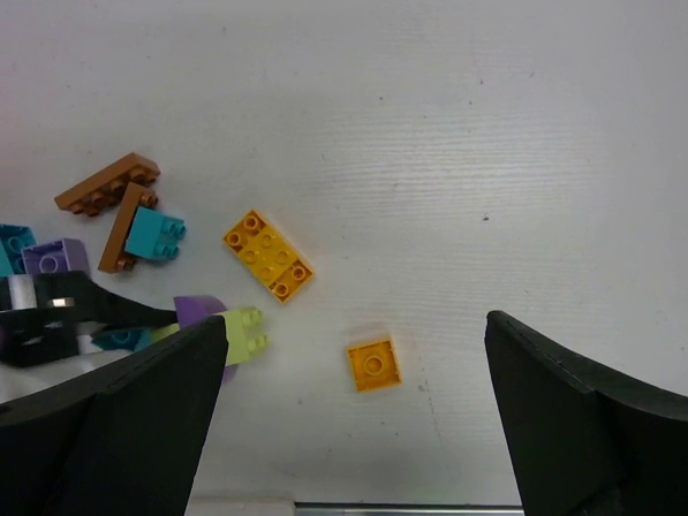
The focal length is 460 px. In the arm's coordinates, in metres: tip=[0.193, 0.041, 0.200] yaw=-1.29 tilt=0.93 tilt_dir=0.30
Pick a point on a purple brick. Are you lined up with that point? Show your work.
Purple brick: pixel (62, 255)
Spot straight below the gripper: (372, 305)
Gap right in the picture ≈ -0.220 m
Gap up in the picture ≈ 0.039 m
Picture right, in the arm's axes = (cos(yaw), sin(yaw)) = (cos(-1.29), sin(-1.29)) = (0.277, -0.961)
Picture up, in the arm's axes = (-sin(yaw), cos(yaw)) = (0.961, 0.277)
Move = gap right · picture right + gap up · picture up = -0.220 · (0.277, -0.961) + 0.039 · (0.961, 0.277) = (-0.023, 0.222) m
New position = tip + move = (0.193, 0.041) + (-0.023, 0.222) = (0.170, 0.263) m
Length of the move = √((-0.023)² + 0.222²) = 0.223 m
Lined up (within 0.02 m)? 0.223 ≥ 0.02, so no
